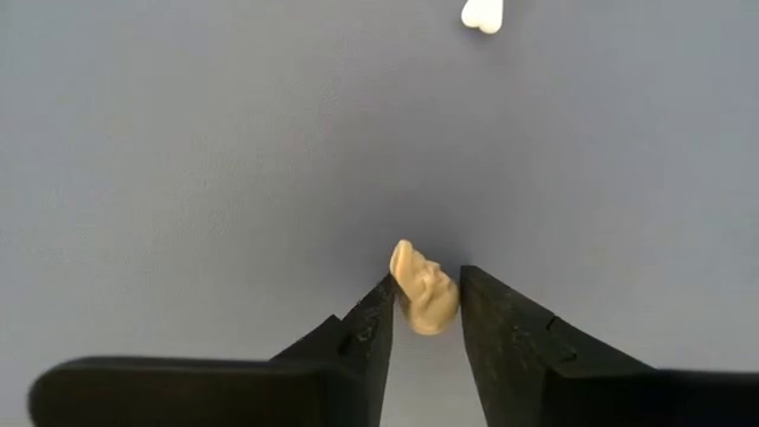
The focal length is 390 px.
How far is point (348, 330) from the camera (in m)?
0.069
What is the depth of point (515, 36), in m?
0.091
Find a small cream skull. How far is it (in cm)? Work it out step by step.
Pixel: (423, 288)
Endpoints: (401, 240), (445, 328)
Apparent size = √((445 - 401)² + (328 - 240)²) = 98 px
Physical size ≈ 2.6 cm
Distance from the camera = focal length × physical size / apparent size = 390 × 2.6 / 98 = 10.3 cm
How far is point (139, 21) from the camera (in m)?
0.091
